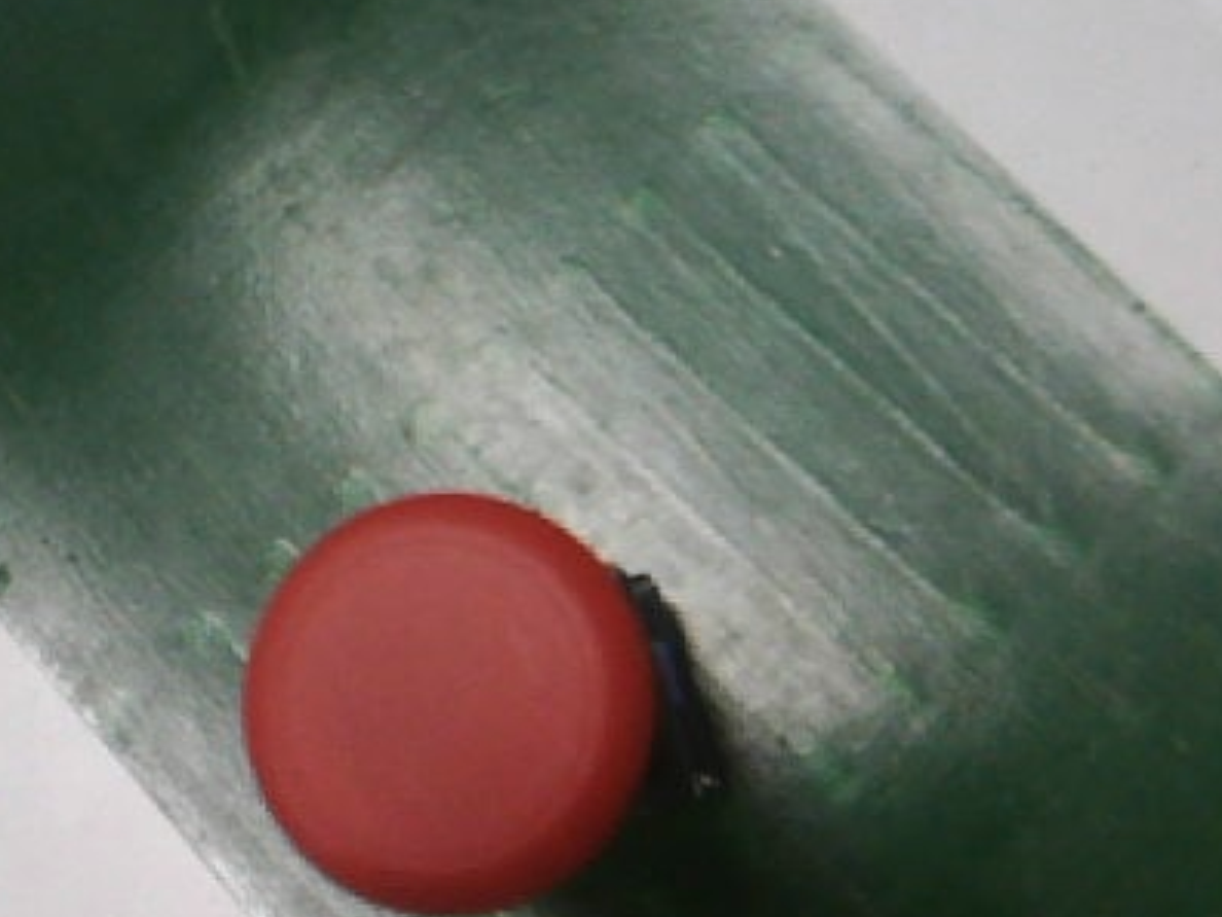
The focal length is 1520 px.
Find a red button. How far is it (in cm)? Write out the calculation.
Location: (448, 677)
Opposite edges: (448, 495), (448, 912)
Size in the image = 912 - 495 = 417 px
True size ~ 3.6 cm
Distance = focal length * true size / size in the image = 1520 * 3.6 / 417 = 13.1 cm
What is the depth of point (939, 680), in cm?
20.6
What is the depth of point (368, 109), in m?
0.227
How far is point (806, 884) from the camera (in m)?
0.206
